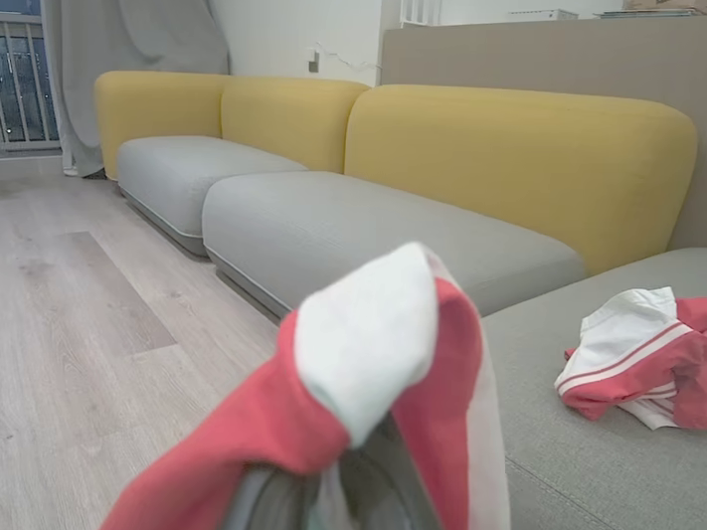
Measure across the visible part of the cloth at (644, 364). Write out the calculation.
Real size ≈ 14.3 cm
Opposite edges: (643, 290), (645, 424)
Size in pixels = √((645 - 643)² + (424 - 290)²) = 134 px
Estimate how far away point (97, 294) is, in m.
1.557
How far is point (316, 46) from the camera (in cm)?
241.4
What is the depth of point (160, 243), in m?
2.033
